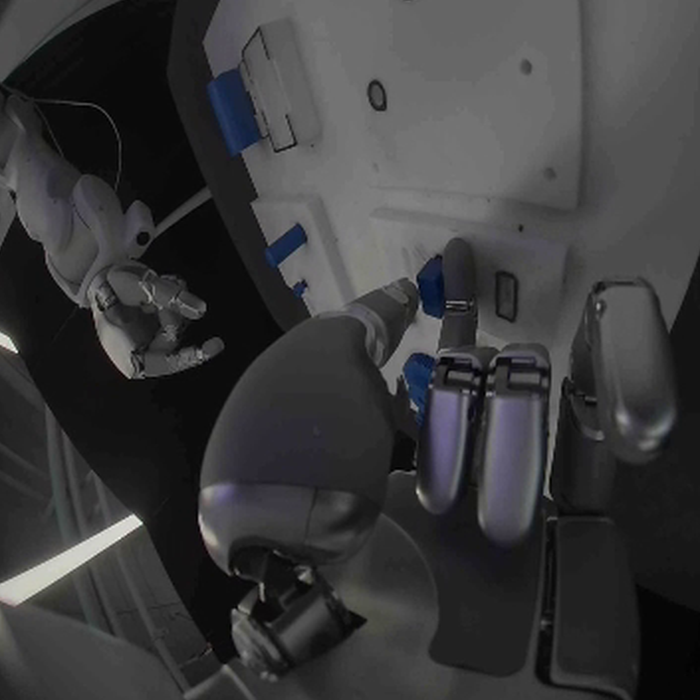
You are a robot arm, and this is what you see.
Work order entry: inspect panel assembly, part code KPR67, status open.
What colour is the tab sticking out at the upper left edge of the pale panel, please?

It is blue.

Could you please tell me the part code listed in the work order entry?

The part code listed is KPR67.

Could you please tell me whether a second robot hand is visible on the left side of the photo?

Yes, a second robot hand is visible on the left.

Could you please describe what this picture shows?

A metallic robot hand reaches toward a pale panel fitted with several blue parts, while another robot hand is visible at the left against a dark background.

How far away from the viewer does the small blue peg at pixel 433,286 sit? Give it in cm. No need to be exact. Answer in a sentence.

The small blue peg at pixel 433,286 sits about 13 cm away.

